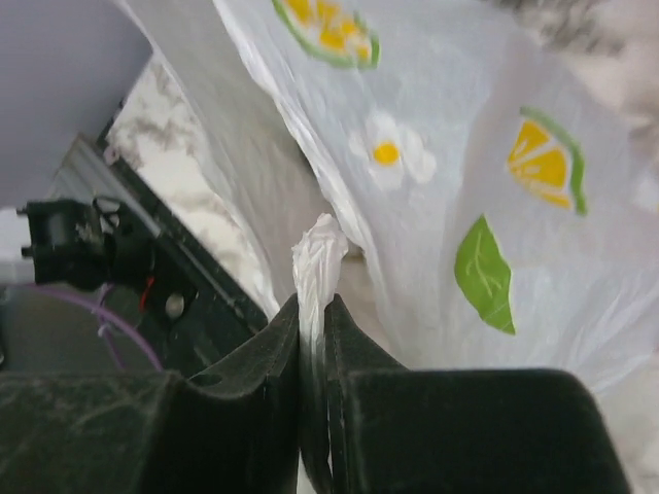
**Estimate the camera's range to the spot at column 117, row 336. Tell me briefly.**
In this image, the depth of the spot at column 117, row 336 is roughly 0.538 meters.

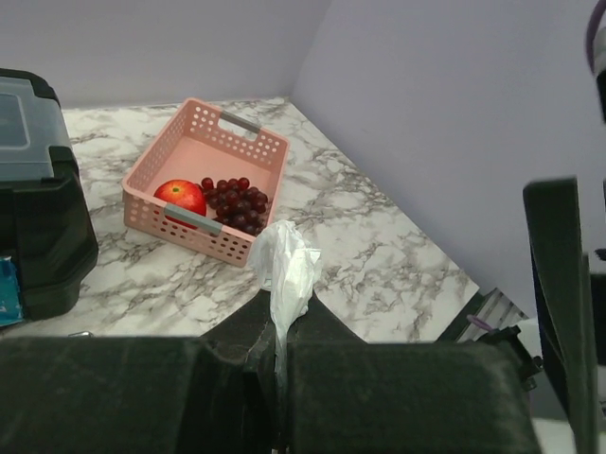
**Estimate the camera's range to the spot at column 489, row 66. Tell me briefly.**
In this image, the depth of the spot at column 489, row 66 is roughly 0.718 meters.

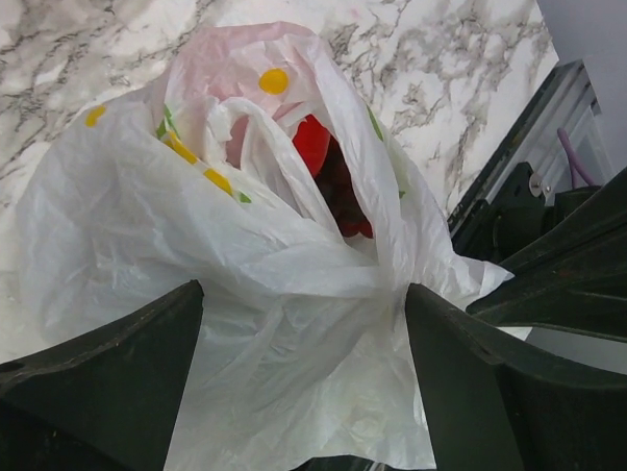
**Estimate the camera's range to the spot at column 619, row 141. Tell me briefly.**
In this image, the depth of the spot at column 619, row 141 is roughly 0.613 meters.

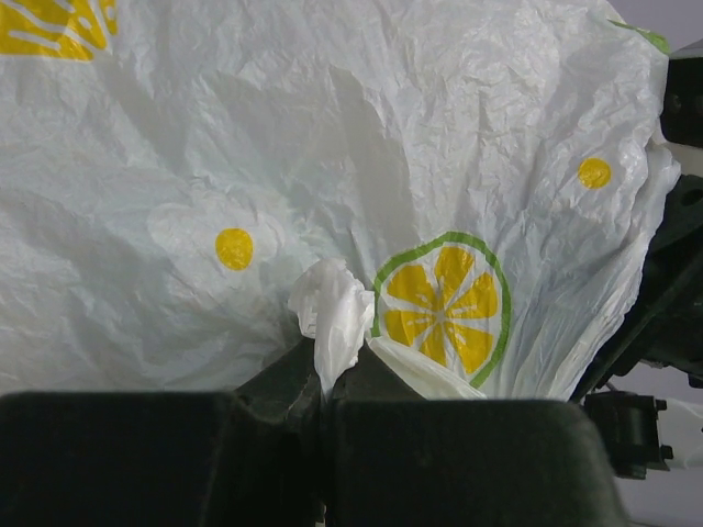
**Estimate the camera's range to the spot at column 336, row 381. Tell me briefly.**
In this image, the depth of the spot at column 336, row 381 is roughly 0.089 meters.

